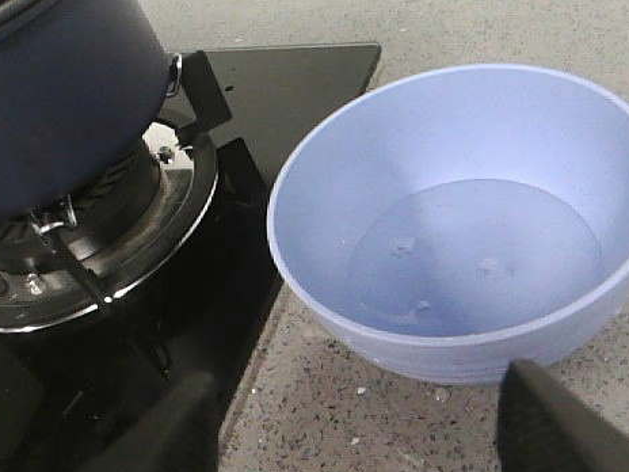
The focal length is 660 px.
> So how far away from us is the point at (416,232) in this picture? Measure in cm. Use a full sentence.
The depth of the point at (416,232) is 31.3 centimeters.
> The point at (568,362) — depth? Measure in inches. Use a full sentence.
From the viewpoint of this photo, the point at (568,362) is 10.4 inches away.
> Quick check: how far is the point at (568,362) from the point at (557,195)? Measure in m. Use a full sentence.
The direct distance between the point at (568,362) and the point at (557,195) works out to 0.073 meters.
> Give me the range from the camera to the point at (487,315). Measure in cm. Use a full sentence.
Measured from the camera, the point at (487,315) is 28.0 centimeters away.
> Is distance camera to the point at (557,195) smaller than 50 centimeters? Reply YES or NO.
YES
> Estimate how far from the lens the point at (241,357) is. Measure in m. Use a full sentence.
From the lens, the point at (241,357) is about 0.309 meters away.
